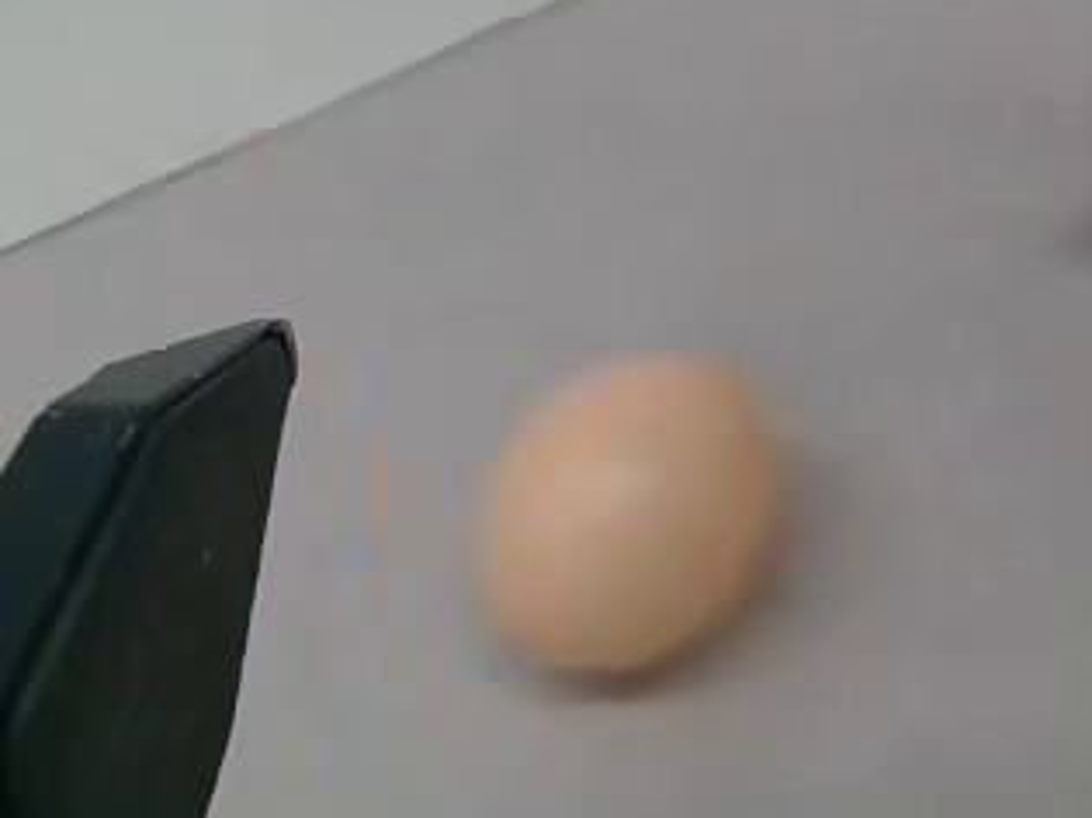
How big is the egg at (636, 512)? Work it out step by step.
True span ≈ 4.4 cm
Edge pixels: (636, 355), (636, 677)
Span in the image = 677 - 355 = 322 px
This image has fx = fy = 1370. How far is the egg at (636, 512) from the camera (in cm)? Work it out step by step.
Depth = focal length × true span / span in the image = 1370 × 4.4 / 322 = 18.7 cm
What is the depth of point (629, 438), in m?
0.179
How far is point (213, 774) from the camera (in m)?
0.084
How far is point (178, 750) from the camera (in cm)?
7.8
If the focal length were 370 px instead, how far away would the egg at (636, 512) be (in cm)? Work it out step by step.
Depth = focal length × true span / span in the image = 370 × 4.4 / 322 = 5.1 cm
